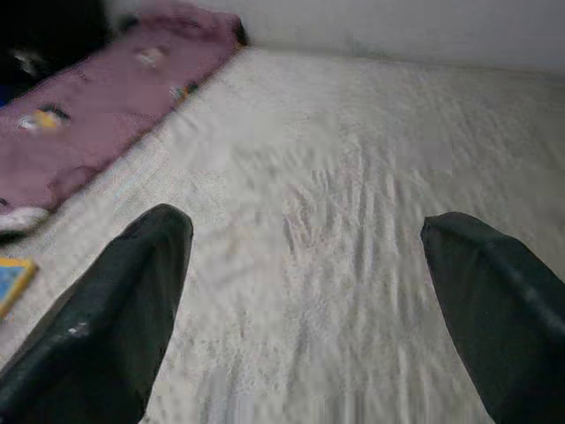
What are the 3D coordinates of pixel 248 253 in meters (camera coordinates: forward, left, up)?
(0.588, 0.056, -0.074)

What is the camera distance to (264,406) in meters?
0.41

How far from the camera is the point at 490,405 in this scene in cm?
7.4

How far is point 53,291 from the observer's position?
20.66 inches

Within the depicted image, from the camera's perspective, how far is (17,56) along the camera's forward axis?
1.24 meters

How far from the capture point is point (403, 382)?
0.44m

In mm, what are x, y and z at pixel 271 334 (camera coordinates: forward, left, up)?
(479, 15, -169)

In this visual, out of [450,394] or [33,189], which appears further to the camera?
[33,189]

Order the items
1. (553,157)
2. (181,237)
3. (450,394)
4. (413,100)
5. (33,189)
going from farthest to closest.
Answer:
(413,100) > (553,157) > (33,189) > (450,394) > (181,237)

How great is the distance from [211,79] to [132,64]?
25.7 centimetres

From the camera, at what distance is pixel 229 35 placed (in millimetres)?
1286

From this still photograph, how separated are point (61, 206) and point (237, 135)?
40.8cm

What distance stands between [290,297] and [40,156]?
62.0 centimetres

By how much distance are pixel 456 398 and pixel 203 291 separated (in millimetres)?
355

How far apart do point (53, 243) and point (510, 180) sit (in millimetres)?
897

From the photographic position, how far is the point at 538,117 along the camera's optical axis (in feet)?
3.30

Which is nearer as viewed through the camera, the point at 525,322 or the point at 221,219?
the point at 525,322

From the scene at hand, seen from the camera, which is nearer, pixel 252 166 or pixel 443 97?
pixel 252 166

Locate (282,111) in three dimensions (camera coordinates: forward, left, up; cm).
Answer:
(98.0, 0.2, 26.2)

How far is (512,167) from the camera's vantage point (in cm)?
80.7

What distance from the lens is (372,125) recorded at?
931mm

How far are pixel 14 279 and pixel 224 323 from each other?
324 millimetres

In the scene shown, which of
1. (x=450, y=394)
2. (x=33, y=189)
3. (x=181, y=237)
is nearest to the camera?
(x=181, y=237)
